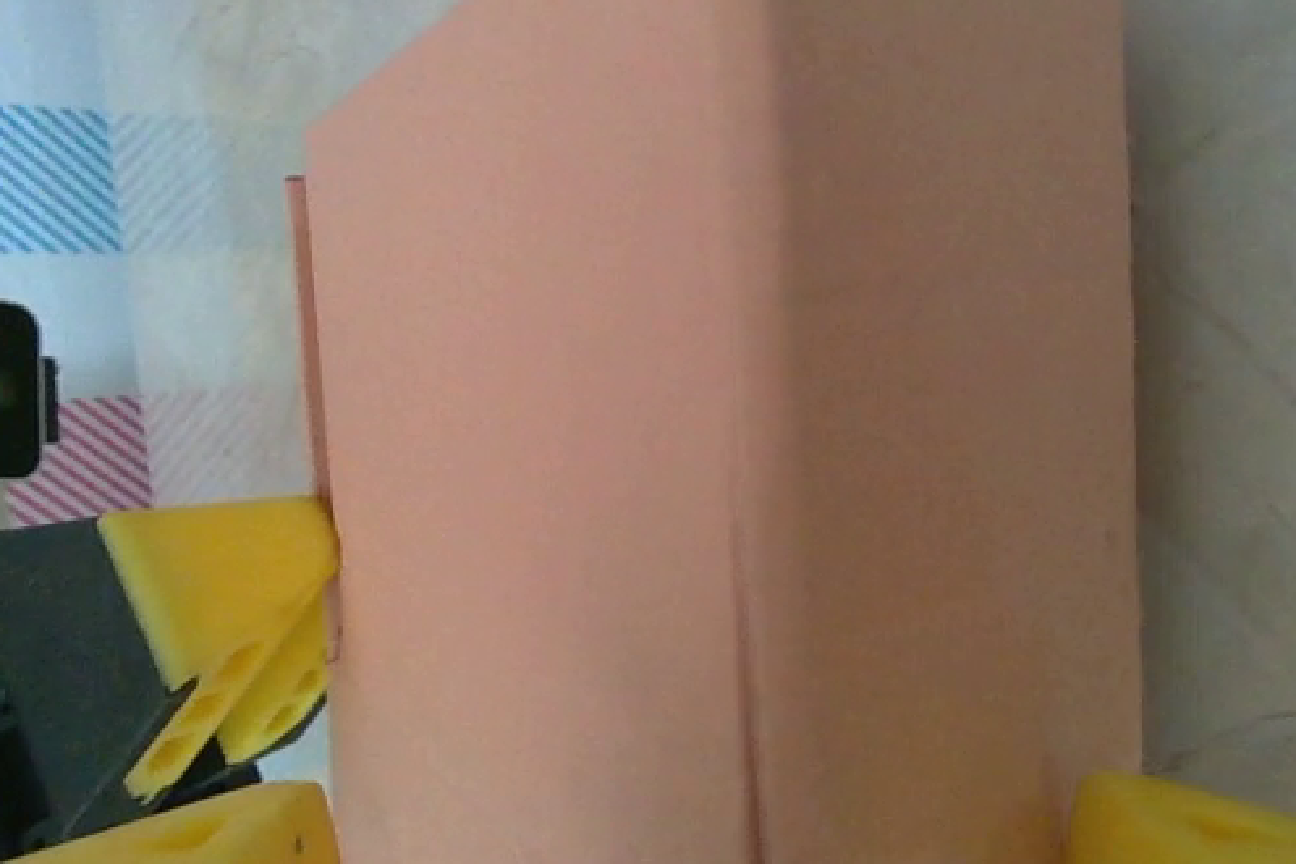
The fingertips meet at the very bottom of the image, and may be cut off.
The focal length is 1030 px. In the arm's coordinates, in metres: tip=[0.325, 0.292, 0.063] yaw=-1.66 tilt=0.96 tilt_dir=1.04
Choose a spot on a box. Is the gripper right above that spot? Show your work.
Box: at (721, 414)
Spot straight below the gripper: (697, 831)
Gap right in the picture ≈ 0.011 m
Gap up in the picture ≈ 0.038 m
Picture right, in the arm's axes = (cos(yaw), sin(yaw)) = (cos(-1.66), sin(-1.66)) = (-0.089, -0.996)
Picture up, in the arm's axes = (-sin(yaw), cos(yaw)) = (0.996, -0.089)
Move = gap right · picture right + gap up · picture up = 0.011 · (-0.089, -0.996) + 0.038 · (0.996, -0.089) = (0.037, -0.014) m
New position = tip + move = (0.325, 0.292) + (0.037, -0.014) = (0.362, 0.278) m
Length of the move = √(0.037² + (-0.014)²) = 0.040 m
Lined up (within 0.02 m)? 0.040 ≥ 0.02, so no
